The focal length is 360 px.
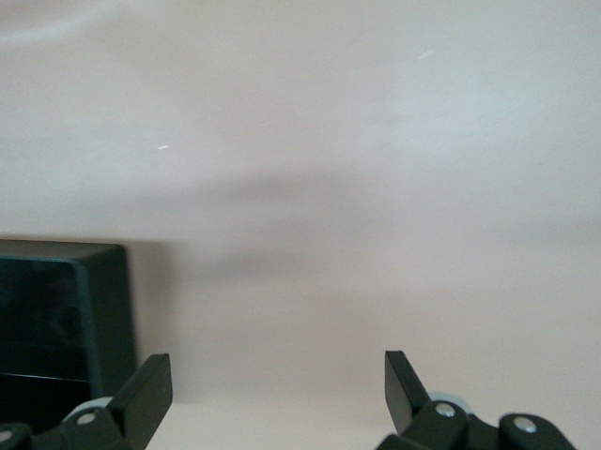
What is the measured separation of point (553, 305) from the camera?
433 millimetres

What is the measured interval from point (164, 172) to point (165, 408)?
375mm

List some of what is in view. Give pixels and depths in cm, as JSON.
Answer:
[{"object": "box", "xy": [56, 310], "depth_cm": 49.0}]

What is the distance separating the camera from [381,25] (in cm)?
40.0

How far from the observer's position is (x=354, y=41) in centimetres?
40.7

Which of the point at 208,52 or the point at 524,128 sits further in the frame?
the point at 208,52

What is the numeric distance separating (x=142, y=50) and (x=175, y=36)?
0.046 m

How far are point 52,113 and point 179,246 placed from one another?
0.240 m

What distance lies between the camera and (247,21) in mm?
418

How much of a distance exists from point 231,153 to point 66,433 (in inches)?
15.08

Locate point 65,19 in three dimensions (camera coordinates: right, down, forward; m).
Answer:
(-0.294, -0.257, 0.446)

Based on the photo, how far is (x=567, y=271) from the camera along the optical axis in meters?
0.423

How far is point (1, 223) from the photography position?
0.514m

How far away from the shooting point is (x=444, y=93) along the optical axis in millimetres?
405

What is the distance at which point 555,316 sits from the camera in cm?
43.5

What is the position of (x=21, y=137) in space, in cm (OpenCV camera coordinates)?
(-37.9, -12.0, 48.4)

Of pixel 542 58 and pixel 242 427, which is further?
pixel 242 427

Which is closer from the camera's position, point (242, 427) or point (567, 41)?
point (567, 41)
